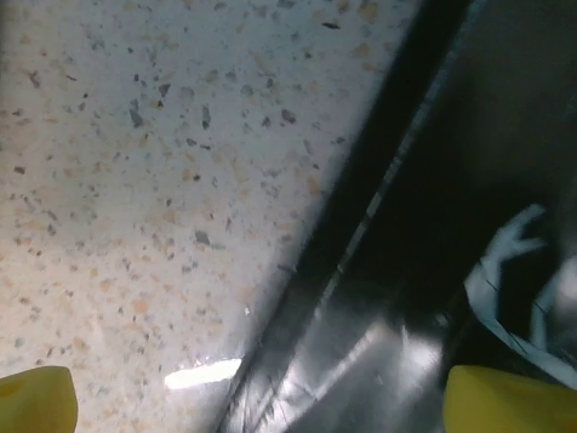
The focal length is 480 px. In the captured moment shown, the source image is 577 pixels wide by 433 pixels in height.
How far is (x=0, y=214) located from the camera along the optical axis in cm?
11.6

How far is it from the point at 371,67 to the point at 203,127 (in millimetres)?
37

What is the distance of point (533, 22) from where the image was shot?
0.079 metres

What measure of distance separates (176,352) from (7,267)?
5.1 centimetres

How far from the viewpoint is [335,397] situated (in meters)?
0.107

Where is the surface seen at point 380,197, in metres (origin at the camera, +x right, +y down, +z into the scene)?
(0.017, -0.004, 0.092)

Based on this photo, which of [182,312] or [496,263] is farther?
[182,312]

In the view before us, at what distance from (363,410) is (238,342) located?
1.34 inches

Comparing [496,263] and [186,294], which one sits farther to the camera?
[186,294]

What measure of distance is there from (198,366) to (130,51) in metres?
0.080

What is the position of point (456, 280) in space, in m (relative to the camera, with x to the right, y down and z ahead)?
(0.032, 0.012, 0.094)

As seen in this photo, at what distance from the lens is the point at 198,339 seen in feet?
0.399

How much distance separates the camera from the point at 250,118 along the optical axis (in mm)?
101

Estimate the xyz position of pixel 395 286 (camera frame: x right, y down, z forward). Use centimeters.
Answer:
(2.1, 1.4, 9.7)

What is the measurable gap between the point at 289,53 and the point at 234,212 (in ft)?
0.120

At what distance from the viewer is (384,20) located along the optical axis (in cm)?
9.1

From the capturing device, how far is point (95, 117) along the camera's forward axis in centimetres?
10.4

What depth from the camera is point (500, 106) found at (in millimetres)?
84

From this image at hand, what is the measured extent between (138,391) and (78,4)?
0.328 feet

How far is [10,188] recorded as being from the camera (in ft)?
0.372
